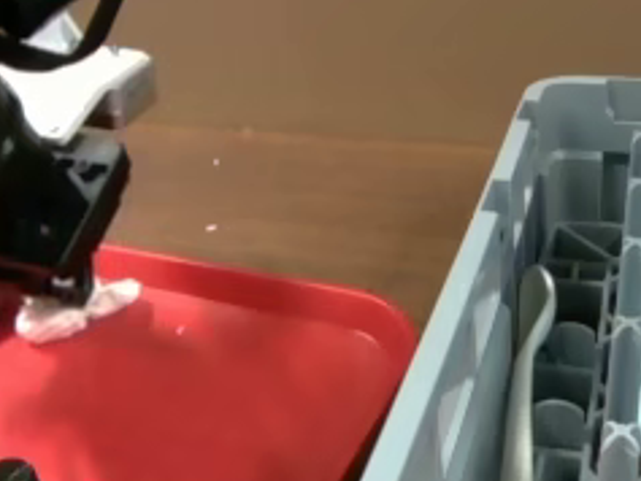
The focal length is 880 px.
### Depth reading at the point at (141, 244)? Reply in plain English.
Looks like 54.9cm.

### For my depth test, please say which of the point at (331, 476) and the point at (236, 147) is the farther object. Reply in plain English.
the point at (236, 147)

### Please tell me the depth of the point at (166, 22) as seen from the camera. Reply in plain English.
Roughly 67.7cm.

### Assess if the point at (504, 403) is at a larger distance from the camera than the point at (393, 187).
no

### distance camera the point at (266, 6)
Reply in plain English.
It's roughly 64.2cm from the lens.

### I'd like to know the distance between the point at (393, 187) and the point at (166, 22). Reply in plain English.
Around 22.7cm.

### Could you tell me how far apart the point at (331, 476) and the point at (504, 403) really are? Reply in plain English.
Best guess: 7.3cm.

